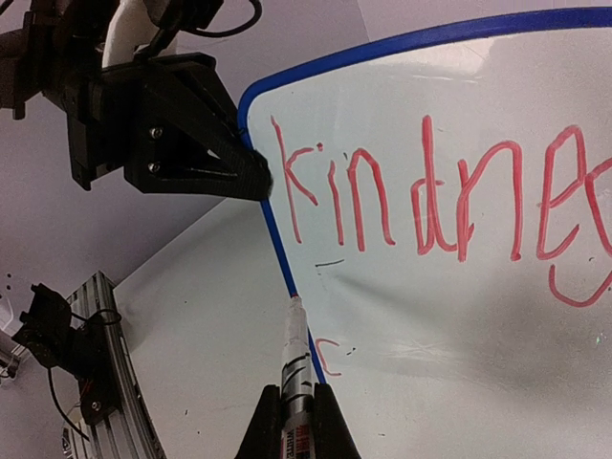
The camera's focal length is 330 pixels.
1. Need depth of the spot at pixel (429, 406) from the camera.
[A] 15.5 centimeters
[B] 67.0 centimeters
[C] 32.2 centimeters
A
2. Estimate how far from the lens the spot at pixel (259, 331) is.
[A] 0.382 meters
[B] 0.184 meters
A
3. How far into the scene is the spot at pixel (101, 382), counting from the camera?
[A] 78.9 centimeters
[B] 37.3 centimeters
B
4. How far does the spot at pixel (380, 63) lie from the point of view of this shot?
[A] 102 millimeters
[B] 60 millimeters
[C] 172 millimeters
A
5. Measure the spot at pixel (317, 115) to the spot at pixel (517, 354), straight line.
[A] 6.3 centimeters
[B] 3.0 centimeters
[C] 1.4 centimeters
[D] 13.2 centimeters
D
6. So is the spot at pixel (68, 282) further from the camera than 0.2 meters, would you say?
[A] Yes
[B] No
A
